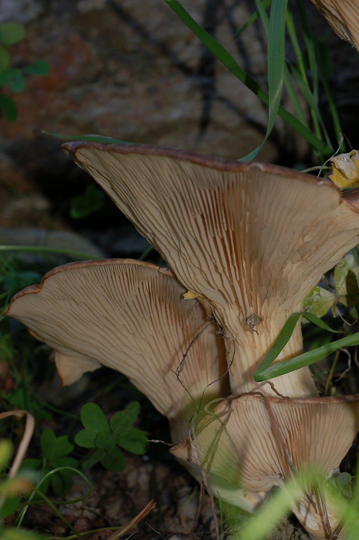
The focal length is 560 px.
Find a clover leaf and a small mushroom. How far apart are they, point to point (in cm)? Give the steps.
Clover leaf: at (110, 436), depth ~ 18.1 cm
Small mushroom: at (132, 339), depth ~ 17.0 cm
Gap in the image plane ~ 3.4 cm
Depth gap = 18.1 - 17.0 = 1.1 cm
Straight-line distance = sqrt(gap in the image plane**2 + depth gap**2) = sqrt(3.4**2 + 1.1**2) = 3.6 cm
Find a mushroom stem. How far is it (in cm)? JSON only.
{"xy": [257, 350], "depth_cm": 15.3}
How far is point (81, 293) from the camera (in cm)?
15.6
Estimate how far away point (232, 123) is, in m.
0.272
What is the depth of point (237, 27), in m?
0.261
